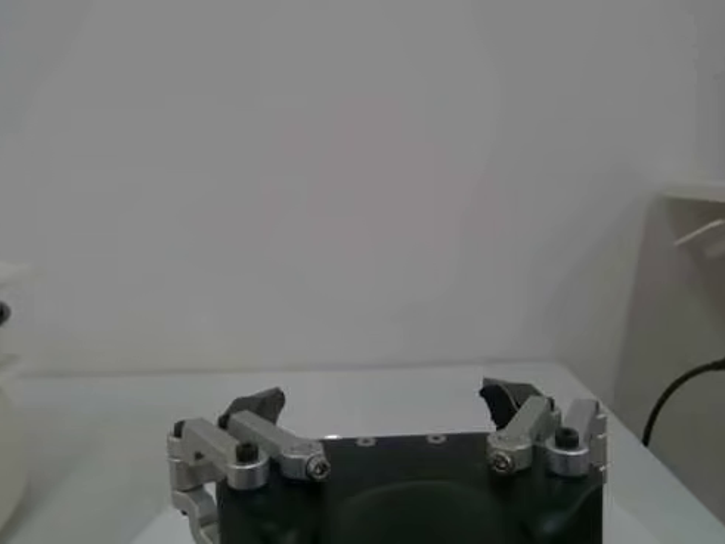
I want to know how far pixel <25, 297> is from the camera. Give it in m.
Estimated at 0.599m.

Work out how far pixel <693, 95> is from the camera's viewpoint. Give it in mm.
Its depth is about 519mm.

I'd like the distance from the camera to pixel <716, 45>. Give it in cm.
Close to 50.8cm.

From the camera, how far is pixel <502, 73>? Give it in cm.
Maybe 51.7cm.

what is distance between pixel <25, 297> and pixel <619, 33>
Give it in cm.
My estimate is 74.7cm.

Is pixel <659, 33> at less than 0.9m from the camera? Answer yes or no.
Yes

